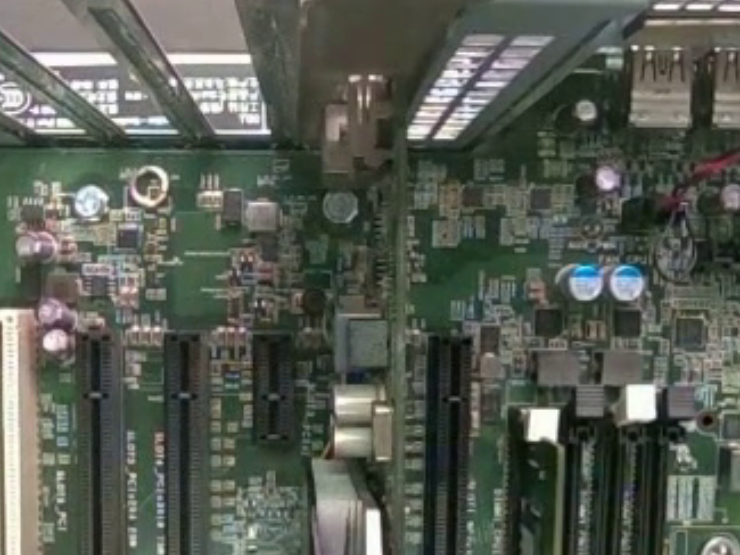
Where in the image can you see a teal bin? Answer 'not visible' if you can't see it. not visible
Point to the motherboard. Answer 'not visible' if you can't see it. (190, 287)
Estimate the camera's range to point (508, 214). approximately 8 inches
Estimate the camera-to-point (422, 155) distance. approximately 8 inches
